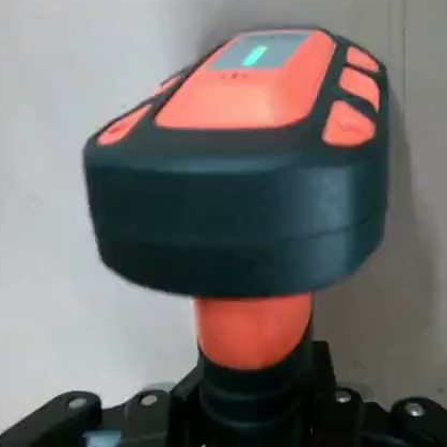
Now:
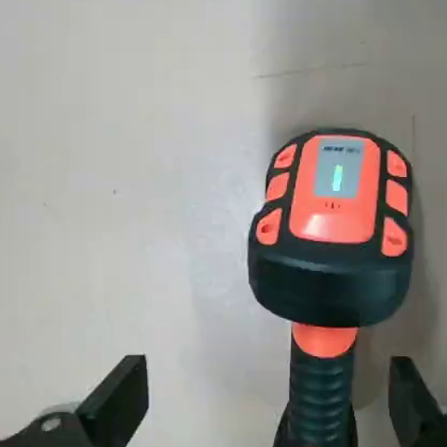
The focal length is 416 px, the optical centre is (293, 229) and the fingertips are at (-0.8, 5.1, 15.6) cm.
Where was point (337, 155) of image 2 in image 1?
[265, 40]
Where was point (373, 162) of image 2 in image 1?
[322, 47]
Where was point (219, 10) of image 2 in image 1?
out of view
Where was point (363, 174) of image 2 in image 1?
[300, 52]
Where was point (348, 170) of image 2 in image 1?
[276, 49]
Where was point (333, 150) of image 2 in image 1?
[260, 38]
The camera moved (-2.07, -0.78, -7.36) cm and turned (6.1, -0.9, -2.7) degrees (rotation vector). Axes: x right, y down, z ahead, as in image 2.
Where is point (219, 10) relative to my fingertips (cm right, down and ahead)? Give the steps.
Match in image 1: out of view, so can't triangulate
Depth by eye ≈ 21.9 cm
Right of the camera ≈ -3.9 cm
Down from the camera ≈ -11.7 cm
Offset = (right, down, depth) - fingertips = (-3.9, -11.7, 21.9) - (-0.8, 5.1, 15.6) = (-3.1, -16.8, 6.3) cm
Between the fingers? no
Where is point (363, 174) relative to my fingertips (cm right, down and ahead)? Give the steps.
Match in image 1: (300, 52)
Lens distortion: small
Corrected for the turn = (300, 52) rotated by (-6.1, 0.9, 2.7) degrees = (313, 103)
Parallax in y = 103 - 174 = -71 px
Pixels from centre = 103 - 229 = -126 px
Depth = (focal length * move down - pixels from centre * move ahead) / parallax = (416 * (-0.78) - (-126) * (-7.36)) / (-71) = (-324.48 - 927.36) / (-71) = -1251.84 / (-71) = 17.6 cm
Right of the camera = (x - centre x) * depth / focal length = (363 - 293) * 17.6 / 416 = 3.0 cm
Down from the camera = (y - centre y) * depth / focal length = (174 - 229) * 17.6 / 416 = -2.3 cm
Offset = (right, down, depth) - fingertips = (3.0, -2.3, 17.6) - (-0.8, 5.1, 15.6) = (3.8, -7.4, 2.0) cm
Between the fingers? no
